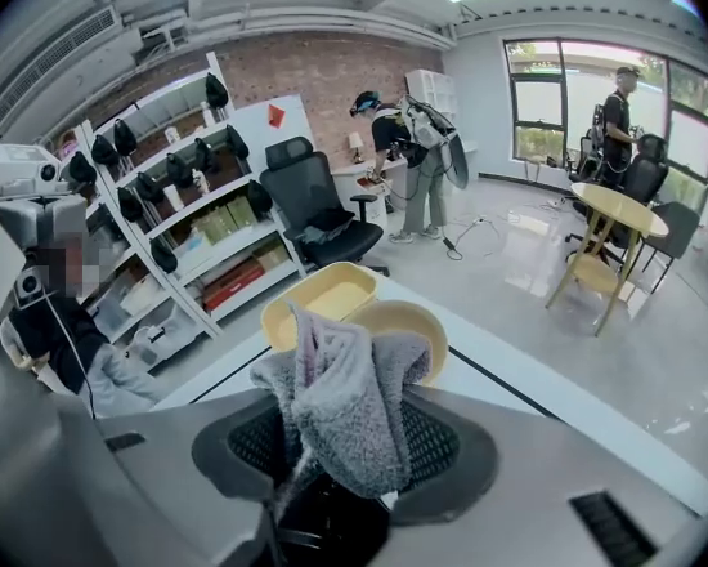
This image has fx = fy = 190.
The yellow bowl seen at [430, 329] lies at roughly 20.2cm from the camera.
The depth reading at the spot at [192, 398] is 22.9cm.
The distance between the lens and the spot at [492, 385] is 17.4cm.
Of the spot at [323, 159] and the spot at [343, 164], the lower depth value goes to the spot at [323, 159].
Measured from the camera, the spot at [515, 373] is 17.3cm away.
